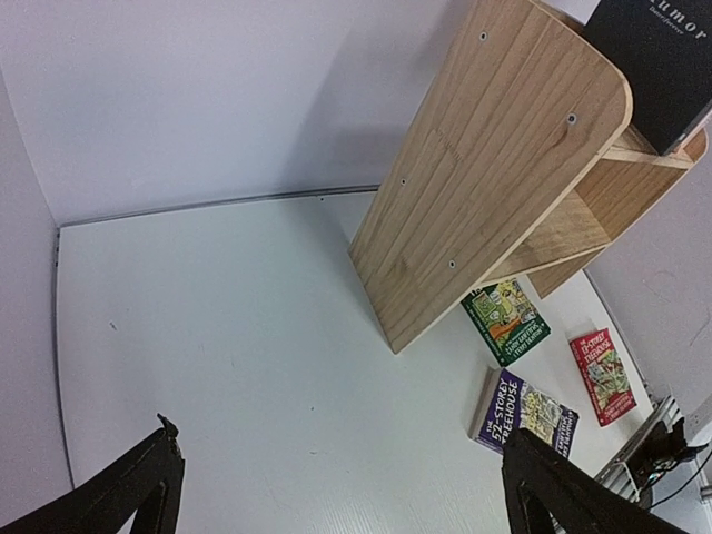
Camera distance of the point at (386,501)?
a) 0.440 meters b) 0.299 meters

a) 0.440 meters

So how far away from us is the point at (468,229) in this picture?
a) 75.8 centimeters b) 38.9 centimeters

b) 38.9 centimeters

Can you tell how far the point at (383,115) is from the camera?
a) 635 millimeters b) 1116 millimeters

a) 635 millimeters

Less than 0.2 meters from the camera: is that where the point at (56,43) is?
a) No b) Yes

a) No

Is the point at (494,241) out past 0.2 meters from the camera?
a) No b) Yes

b) Yes

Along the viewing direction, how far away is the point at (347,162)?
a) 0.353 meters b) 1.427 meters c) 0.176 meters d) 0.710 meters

d) 0.710 meters

